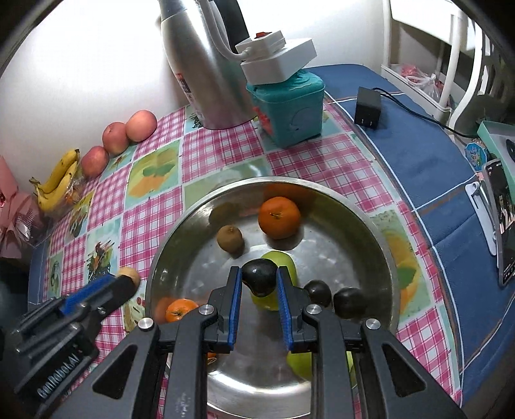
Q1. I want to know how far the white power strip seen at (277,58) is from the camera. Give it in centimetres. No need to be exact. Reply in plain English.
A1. The white power strip seen at (277,58) lies at roughly 14 centimetres from the camera.

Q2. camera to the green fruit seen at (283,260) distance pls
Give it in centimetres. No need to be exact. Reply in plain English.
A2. From where the picture was taken, the green fruit seen at (283,260) is about 16 centimetres away.

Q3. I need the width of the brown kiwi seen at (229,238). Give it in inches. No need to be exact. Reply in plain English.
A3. The width across the brown kiwi seen at (229,238) works out to 1 inch.

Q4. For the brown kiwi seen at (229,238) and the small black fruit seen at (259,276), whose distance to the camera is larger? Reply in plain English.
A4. Of the pair the brown kiwi seen at (229,238) and the small black fruit seen at (259,276), the one farther out is the brown kiwi.

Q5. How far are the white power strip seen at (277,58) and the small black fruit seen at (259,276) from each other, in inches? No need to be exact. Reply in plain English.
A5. The white power strip seen at (277,58) and the small black fruit seen at (259,276) are 8 inches apart.

